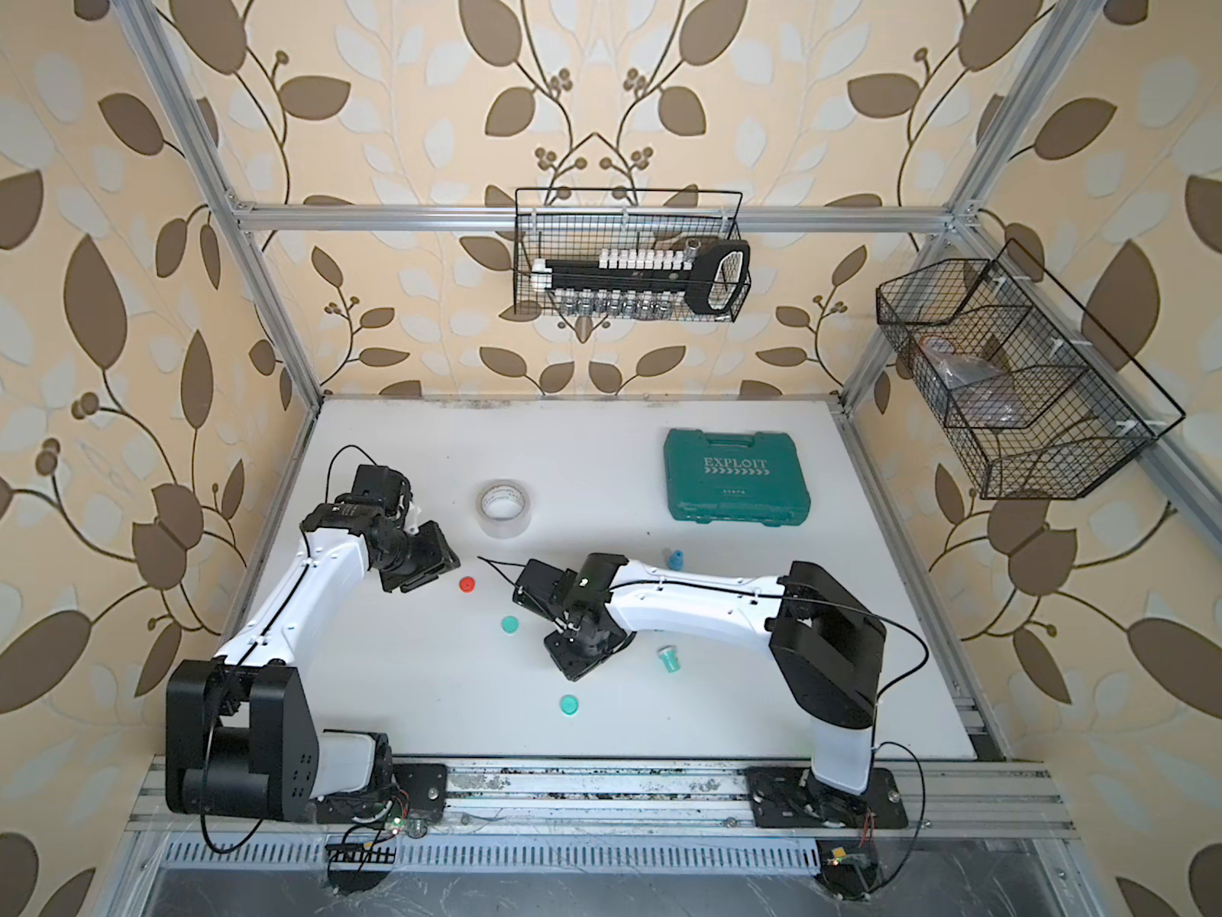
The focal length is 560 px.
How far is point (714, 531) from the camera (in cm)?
102.0
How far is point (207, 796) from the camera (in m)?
0.423
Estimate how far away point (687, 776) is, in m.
0.779
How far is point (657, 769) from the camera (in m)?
0.785
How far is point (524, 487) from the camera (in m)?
1.061
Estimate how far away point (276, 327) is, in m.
1.106
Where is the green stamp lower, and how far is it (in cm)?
(668, 655), 86.8 cm
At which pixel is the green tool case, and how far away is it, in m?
(709, 477), 1.043 m
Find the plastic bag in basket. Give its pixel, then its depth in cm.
(983, 393), 71.3 cm
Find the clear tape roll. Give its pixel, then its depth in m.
(503, 507), 1.043 m
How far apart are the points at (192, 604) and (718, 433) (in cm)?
95.9
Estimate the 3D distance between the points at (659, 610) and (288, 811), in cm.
35.5
